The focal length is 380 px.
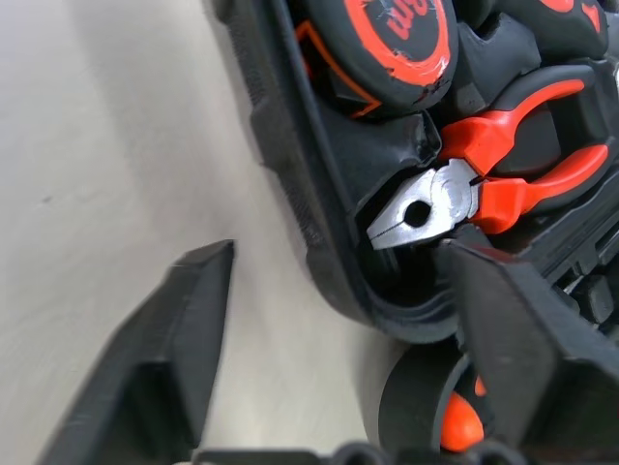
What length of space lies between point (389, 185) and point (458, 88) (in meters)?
0.04

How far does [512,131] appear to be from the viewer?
133 mm

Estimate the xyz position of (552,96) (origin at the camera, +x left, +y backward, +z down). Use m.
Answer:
(-0.090, -0.140, -0.051)

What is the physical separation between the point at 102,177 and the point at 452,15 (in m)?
0.11

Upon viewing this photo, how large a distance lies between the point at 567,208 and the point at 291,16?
126mm

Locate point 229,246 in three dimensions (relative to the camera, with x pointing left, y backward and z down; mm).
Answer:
(20, -99, 3)

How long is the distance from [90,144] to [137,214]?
0.02 meters

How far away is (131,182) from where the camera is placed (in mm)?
104

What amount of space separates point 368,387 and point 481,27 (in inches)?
5.44

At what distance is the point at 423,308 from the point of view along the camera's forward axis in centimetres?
11.4

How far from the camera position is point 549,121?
0.492ft

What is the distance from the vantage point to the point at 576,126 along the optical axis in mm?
150

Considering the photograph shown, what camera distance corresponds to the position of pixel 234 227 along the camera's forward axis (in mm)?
119

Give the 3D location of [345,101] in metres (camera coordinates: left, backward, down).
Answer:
(-0.010, -0.107, -0.037)

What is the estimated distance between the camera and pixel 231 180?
119 mm

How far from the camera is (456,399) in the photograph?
0.441 ft

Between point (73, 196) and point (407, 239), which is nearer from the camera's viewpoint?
point (73, 196)

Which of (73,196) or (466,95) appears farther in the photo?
(466,95)

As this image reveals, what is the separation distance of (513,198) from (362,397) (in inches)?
3.59

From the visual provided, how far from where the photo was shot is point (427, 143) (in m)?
0.13
